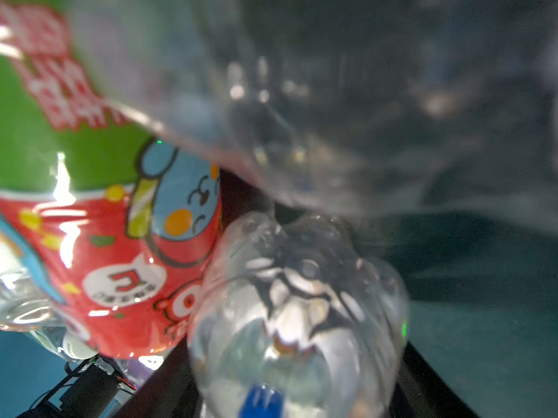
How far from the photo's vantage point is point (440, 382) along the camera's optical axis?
0.067 meters

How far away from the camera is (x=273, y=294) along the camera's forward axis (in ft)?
0.207

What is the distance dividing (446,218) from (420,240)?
12 mm

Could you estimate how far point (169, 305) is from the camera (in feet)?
0.240

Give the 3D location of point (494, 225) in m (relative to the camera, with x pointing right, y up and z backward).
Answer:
(0.066, -0.005, -0.071)

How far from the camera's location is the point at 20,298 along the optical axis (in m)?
0.108

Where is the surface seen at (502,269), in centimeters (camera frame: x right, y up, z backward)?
(7.4, -1.8, -7.7)

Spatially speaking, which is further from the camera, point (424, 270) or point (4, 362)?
point (4, 362)

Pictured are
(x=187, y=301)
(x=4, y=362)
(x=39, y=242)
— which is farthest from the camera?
(x=4, y=362)

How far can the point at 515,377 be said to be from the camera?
100 millimetres

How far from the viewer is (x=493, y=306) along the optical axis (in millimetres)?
86

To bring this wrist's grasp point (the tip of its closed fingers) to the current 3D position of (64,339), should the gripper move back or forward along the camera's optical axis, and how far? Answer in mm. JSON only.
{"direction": "forward", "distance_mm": 175}

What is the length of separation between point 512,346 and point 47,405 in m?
0.529

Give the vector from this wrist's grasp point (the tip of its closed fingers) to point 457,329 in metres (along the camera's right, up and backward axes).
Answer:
(0.072, -0.002, -0.001)

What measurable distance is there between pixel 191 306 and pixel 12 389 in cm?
78.4

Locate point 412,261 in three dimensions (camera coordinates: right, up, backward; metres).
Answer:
(0.050, -0.018, -0.089)

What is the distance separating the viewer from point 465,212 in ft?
0.237

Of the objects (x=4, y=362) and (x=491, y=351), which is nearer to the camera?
(x=491, y=351)

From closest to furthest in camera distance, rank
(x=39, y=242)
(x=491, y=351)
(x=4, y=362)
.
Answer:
(x=39, y=242) < (x=491, y=351) < (x=4, y=362)

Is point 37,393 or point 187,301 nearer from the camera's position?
point 187,301

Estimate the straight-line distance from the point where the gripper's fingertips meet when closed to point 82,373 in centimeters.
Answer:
45.8

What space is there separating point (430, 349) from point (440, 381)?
53 millimetres

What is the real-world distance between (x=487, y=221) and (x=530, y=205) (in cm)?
1.0

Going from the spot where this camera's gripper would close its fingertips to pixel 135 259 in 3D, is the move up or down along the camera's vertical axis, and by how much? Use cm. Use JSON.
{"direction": "up", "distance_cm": 3.3}

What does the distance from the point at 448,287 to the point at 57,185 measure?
119 mm

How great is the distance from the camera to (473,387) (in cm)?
11.3

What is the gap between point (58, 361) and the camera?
60.3 centimetres
